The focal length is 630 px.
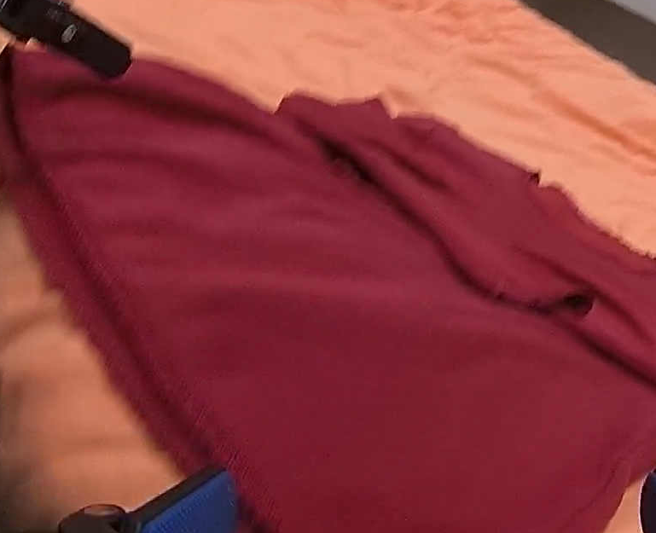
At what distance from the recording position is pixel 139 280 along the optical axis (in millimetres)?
212

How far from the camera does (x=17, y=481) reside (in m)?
0.172

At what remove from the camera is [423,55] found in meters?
1.037

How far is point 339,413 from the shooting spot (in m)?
0.192

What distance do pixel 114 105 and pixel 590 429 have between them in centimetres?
28.2

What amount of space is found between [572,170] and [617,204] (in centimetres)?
7.9

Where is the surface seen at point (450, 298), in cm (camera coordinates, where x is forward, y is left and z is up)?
(30.1, -5.9, -1.5)

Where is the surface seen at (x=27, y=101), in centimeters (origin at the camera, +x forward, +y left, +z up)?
(29.1, 15.6, 8.5)

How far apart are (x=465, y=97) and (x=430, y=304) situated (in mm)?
691

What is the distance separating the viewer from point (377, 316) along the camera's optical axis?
0.243 meters

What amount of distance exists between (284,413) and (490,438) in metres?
0.075

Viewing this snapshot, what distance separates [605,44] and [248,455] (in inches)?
85.46

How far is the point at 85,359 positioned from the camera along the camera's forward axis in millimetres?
189

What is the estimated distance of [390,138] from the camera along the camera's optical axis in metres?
0.599

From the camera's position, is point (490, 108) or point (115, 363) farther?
point (490, 108)

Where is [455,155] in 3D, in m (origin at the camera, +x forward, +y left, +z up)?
(0.589, -0.119, 0.107)

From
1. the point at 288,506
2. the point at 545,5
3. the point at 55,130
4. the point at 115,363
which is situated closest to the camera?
the point at 288,506

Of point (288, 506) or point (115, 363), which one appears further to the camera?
point (115, 363)

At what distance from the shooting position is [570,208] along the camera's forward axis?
0.574m

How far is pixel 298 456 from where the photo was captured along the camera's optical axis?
0.554 ft

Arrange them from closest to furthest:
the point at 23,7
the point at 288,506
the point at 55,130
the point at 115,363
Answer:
the point at 288,506 < the point at 115,363 < the point at 23,7 < the point at 55,130

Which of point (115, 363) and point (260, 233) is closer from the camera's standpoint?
point (115, 363)

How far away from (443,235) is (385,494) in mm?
238
